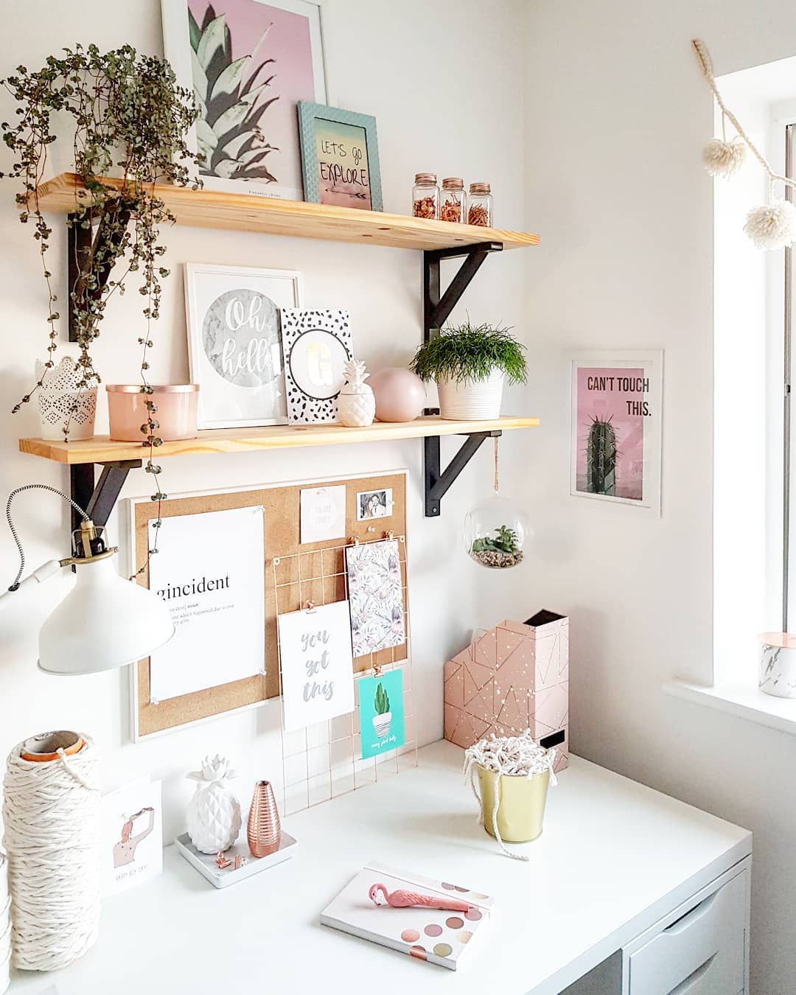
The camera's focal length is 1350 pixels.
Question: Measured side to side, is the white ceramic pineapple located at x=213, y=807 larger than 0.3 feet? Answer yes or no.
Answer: no

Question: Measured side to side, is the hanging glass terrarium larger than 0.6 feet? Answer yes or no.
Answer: no

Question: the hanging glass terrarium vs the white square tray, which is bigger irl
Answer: hanging glass terrarium

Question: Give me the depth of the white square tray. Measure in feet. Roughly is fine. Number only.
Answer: 6

